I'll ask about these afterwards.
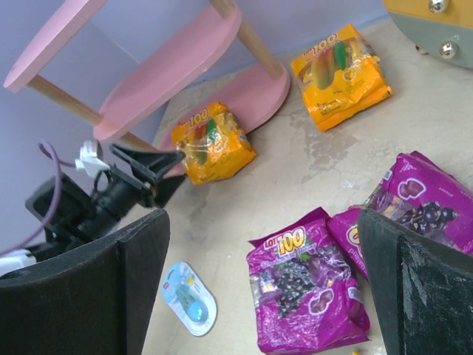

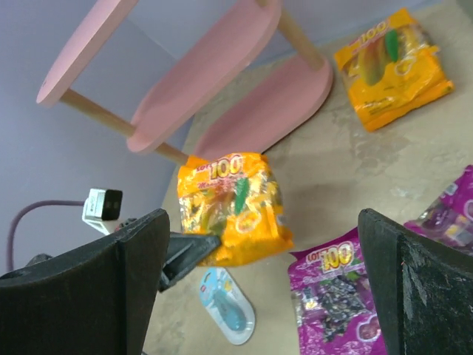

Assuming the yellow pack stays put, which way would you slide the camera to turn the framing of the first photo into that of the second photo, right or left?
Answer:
left
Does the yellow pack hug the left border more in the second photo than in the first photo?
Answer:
no
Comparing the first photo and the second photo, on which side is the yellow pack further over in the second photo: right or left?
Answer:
right
